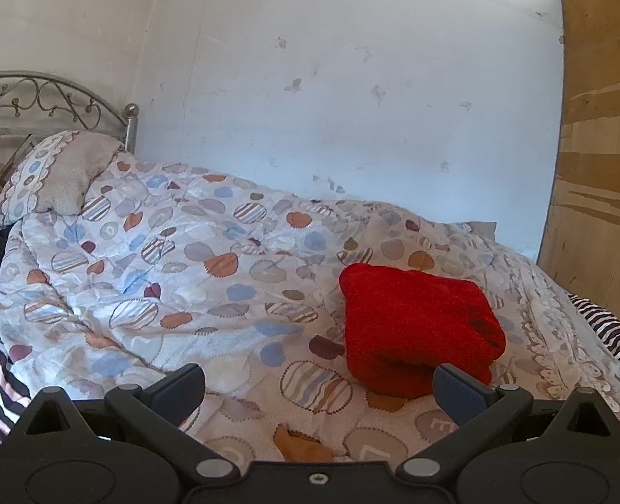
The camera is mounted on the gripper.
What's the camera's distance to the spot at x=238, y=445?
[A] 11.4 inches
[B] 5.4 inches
[A]
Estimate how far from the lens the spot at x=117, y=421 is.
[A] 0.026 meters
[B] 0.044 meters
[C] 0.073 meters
[C]
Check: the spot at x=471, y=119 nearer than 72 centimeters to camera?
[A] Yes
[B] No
[B]
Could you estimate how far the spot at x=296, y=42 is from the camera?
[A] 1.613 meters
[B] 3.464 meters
[A]
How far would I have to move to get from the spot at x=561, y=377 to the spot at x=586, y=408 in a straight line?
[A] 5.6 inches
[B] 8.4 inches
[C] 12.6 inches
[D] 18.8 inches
[D]
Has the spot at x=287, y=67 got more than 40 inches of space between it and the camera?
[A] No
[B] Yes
[B]
